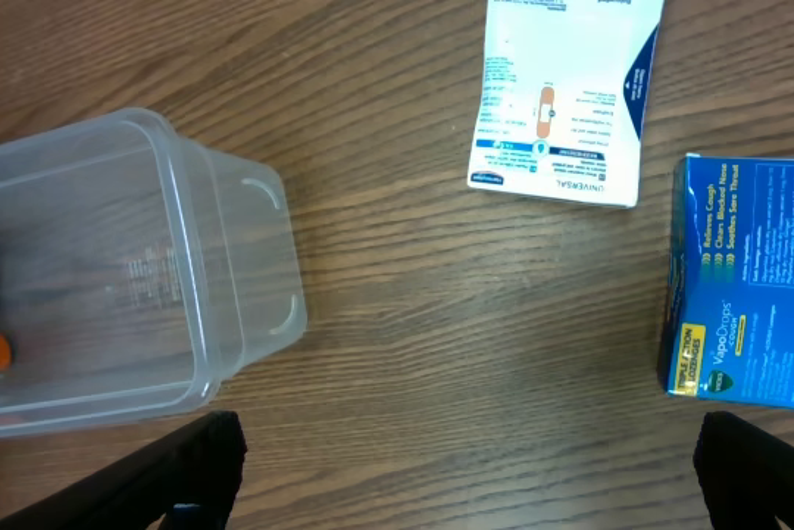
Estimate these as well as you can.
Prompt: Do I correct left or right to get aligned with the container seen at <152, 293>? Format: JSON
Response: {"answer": "left"}

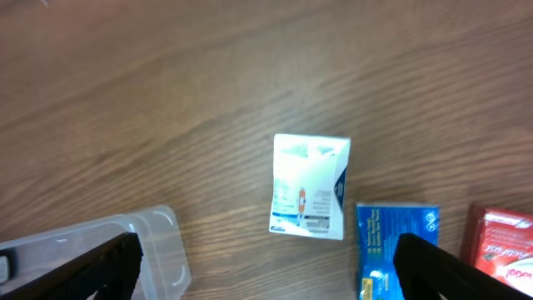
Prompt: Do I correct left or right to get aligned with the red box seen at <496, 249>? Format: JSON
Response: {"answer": "right"}

